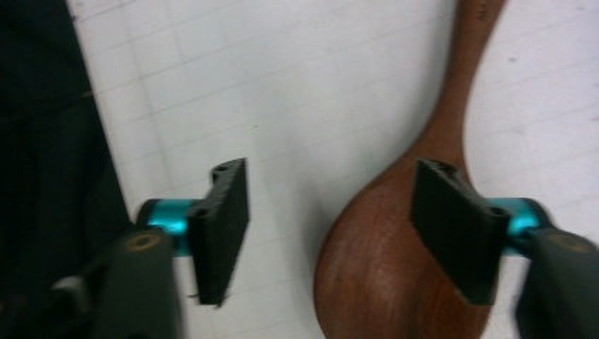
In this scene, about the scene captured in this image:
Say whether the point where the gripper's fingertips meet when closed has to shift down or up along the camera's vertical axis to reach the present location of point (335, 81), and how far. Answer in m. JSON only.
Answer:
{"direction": "up", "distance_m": 0.048}

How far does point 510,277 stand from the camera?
4.94 inches

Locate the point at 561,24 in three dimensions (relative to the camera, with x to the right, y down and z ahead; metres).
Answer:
(0.114, -0.063, 0.133)

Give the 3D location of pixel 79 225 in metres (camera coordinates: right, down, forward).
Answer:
(-0.180, 0.046, 0.250)

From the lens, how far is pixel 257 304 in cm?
14.8

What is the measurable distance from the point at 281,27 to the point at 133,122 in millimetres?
88

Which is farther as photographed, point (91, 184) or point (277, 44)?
point (91, 184)

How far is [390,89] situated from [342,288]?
9.1 centimetres

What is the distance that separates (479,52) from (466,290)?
10.1cm

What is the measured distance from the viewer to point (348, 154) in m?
0.143

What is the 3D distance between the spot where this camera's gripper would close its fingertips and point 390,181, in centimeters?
3.2

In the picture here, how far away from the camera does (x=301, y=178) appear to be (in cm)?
14.5

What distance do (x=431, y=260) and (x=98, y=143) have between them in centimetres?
26.5

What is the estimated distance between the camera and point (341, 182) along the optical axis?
143 millimetres

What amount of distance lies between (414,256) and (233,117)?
103 millimetres

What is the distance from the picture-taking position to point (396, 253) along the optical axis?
0.129 meters

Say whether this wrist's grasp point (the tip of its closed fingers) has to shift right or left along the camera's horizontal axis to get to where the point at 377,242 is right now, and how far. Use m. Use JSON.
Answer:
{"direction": "right", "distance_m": 0.024}

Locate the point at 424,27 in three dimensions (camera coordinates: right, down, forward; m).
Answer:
(0.057, -0.065, 0.139)

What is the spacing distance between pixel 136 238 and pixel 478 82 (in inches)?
5.74

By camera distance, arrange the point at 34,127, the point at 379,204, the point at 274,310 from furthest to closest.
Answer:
the point at 34,127, the point at 274,310, the point at 379,204

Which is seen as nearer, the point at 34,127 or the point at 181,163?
the point at 181,163

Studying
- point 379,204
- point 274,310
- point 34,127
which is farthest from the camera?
point 34,127

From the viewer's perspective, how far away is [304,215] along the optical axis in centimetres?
14.5

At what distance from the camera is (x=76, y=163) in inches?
9.88

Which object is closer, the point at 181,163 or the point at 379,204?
the point at 379,204

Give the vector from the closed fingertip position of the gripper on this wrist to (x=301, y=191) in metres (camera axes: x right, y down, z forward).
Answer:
(-0.008, 0.004, 0.033)

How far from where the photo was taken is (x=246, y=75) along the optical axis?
0.148m
